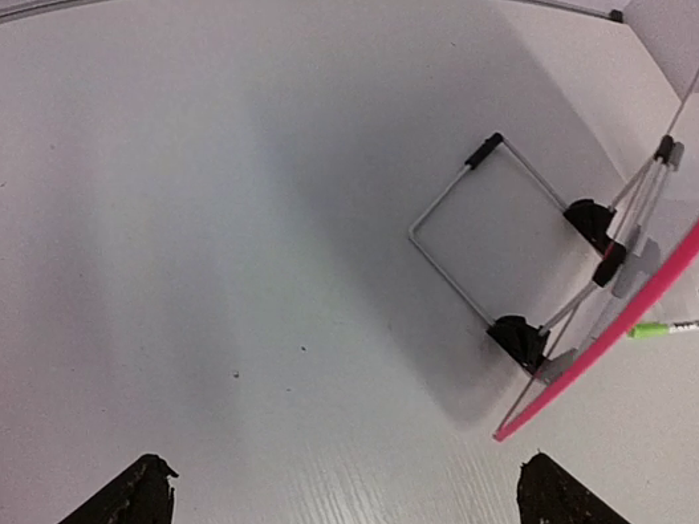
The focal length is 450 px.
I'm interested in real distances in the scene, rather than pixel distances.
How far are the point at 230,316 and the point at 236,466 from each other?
0.097m

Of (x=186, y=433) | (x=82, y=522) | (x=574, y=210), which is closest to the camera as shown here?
(x=82, y=522)

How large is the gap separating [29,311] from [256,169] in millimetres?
195

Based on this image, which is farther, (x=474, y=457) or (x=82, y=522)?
(x=474, y=457)

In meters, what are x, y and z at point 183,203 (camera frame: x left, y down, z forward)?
(0.118, -0.041, 0.305)

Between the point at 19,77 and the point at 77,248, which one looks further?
the point at 19,77

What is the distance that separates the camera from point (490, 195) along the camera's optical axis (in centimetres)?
38.1

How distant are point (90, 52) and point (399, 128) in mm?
290

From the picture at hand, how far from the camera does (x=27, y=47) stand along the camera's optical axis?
315mm

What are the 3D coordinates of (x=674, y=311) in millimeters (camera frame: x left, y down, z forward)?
(-355, 55, 404)

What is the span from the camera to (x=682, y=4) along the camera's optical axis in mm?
545

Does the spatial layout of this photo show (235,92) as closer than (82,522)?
No

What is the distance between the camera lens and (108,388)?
249mm

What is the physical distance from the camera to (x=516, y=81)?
0.455 metres

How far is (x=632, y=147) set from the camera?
481 millimetres

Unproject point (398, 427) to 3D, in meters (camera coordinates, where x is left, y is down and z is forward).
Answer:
(-0.033, 0.112, 0.290)

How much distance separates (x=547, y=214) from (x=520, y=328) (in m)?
0.140

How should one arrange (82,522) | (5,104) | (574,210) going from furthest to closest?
1. (574,210)
2. (5,104)
3. (82,522)

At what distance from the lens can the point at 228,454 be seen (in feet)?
0.839

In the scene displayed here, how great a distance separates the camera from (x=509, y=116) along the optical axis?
1.408ft

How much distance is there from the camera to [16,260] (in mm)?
256

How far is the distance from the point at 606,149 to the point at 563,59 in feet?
0.471

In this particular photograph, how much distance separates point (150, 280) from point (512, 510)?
1.004 feet
